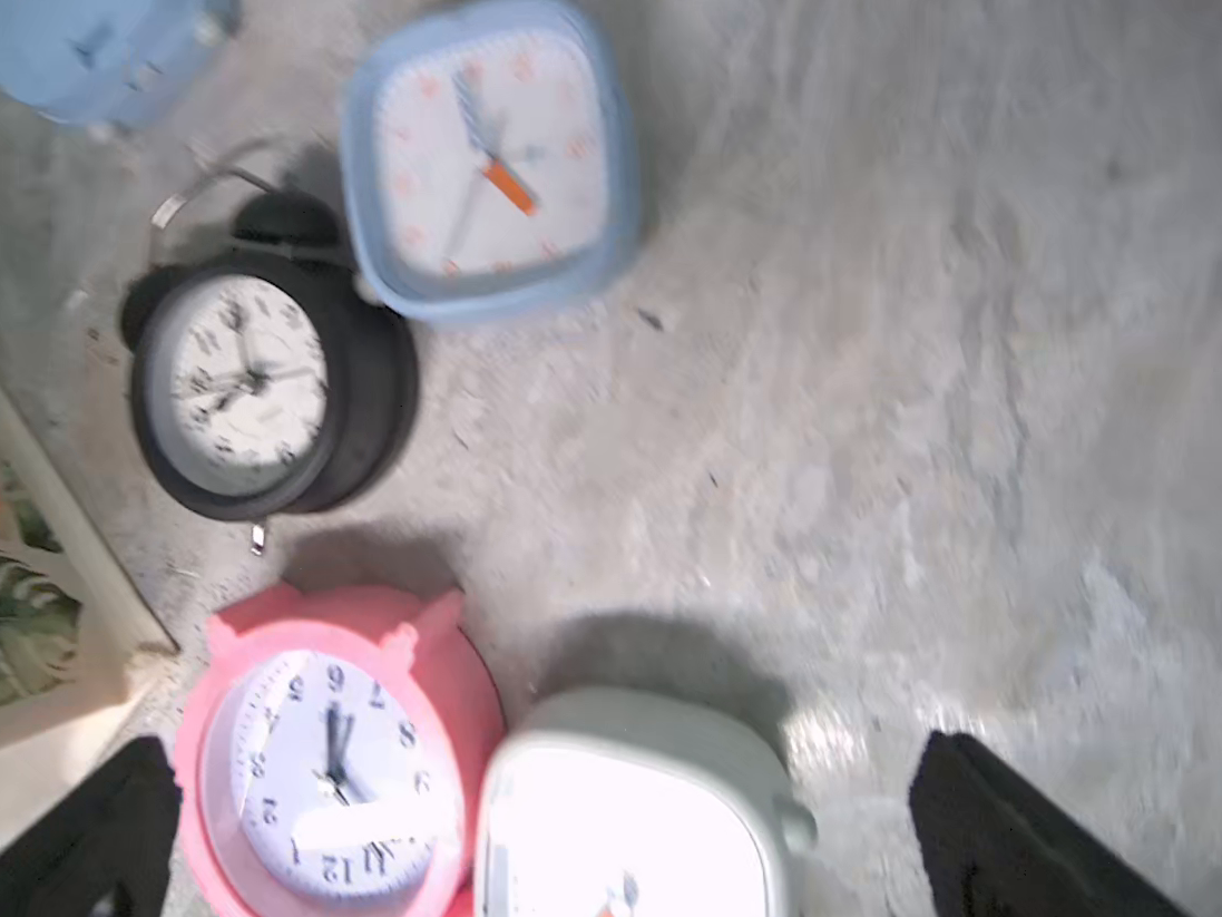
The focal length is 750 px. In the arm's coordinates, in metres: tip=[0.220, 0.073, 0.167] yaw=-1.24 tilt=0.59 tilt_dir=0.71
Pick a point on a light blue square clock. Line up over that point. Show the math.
Light blue square clock: at (487, 128)
Going straight down, the gripper lands at: (655, 551)
Error right in the image ≈ -0.054 m
Error up in the image ≈ 0.133 m
Image right, in the arm's axes = (cos(yaw), sin(yaw)) = (cos(-1.24), sin(-1.24)) = (0.325, -0.946)
Image up, in the arm's axes = (-sin(yaw), cos(yaw)) = (0.946, 0.325)
Move = error right · image right + error up · image up = -0.054 · (0.325, -0.946) + 0.133 · (0.946, 0.325) = (0.108, 0.094) m
New position = tip + move = (0.220, 0.073) + (0.108, 0.094) = (0.328, 0.167) m
Distance to move = √(0.108² + 0.094²) = 0.143 m
Lined up to begin with (within 0.02 m)? 0.143 ≥ 0.02, so no
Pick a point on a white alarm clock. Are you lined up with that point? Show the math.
White alarm clock: at (643, 825)
Going straight down, the gripper lands at: (655, 551)
Error right in the image ≈ -0.001 m
Error up in the image ≈ -0.063 m
Image right, in the arm's axes = (cos(yaw), sin(yaw)) = (cos(-1.24), sin(-1.24)) = (0.325, -0.946)
Image up, in the arm's axes = (-sin(yaw), cos(yaw)) = (0.946, 0.325)
Move = error right · image right + error up · image up = -0.001 · (0.325, -0.946) + (-0.063) · (0.946, 0.325) = (-0.060, -0.020) m
New position = tip + move = (0.220, 0.073) + (-0.060, -0.020) = (0.160, 0.053) m
Distance to move = √((-0.060)² + (-0.020)²) = 0.063 m
Lined up (within 0.02 m)? 0.063 ≥ 0.02, so no
